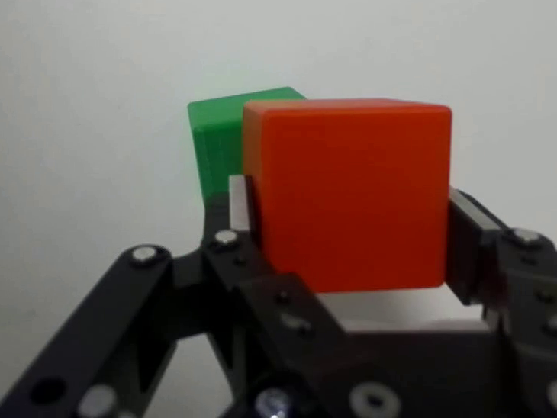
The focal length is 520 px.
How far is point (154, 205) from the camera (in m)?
0.249
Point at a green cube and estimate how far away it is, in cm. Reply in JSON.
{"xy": [214, 114], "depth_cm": 20.7}
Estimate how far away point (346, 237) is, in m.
0.144
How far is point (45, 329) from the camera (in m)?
0.260
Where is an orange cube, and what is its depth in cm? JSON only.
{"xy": [346, 157], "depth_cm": 14.1}
